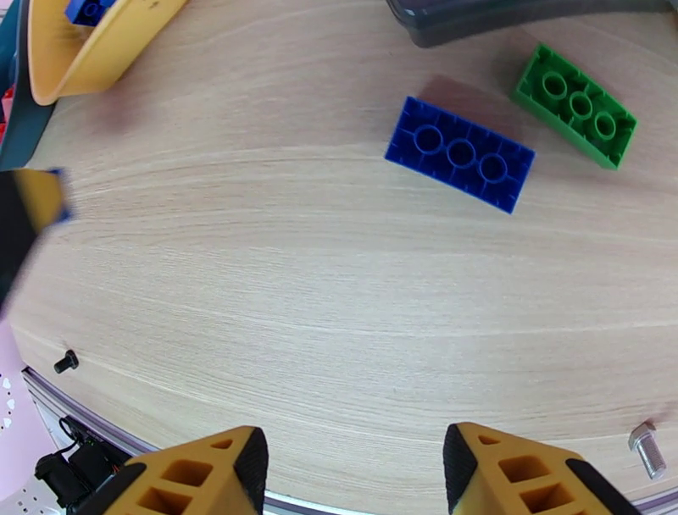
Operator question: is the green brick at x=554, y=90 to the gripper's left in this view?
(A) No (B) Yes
A
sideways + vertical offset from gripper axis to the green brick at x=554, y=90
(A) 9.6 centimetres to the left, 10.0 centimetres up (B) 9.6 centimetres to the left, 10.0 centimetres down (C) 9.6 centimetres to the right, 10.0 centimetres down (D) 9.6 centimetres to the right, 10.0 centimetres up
D
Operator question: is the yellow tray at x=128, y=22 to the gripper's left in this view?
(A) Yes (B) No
A
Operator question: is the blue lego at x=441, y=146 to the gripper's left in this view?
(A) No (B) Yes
A
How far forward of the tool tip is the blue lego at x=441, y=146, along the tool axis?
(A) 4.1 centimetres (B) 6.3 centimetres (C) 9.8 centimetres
C
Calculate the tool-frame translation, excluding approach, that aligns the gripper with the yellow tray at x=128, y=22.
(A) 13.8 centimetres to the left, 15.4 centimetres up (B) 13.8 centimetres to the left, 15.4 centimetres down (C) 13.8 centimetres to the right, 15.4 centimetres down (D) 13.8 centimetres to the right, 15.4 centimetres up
A
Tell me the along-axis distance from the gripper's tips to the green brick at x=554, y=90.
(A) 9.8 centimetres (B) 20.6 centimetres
A
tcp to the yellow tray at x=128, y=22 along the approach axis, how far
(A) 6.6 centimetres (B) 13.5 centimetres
B
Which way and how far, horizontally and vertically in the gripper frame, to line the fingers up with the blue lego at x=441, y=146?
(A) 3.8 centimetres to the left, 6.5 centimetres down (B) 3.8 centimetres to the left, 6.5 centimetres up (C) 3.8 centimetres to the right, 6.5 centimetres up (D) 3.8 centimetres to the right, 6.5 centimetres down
C
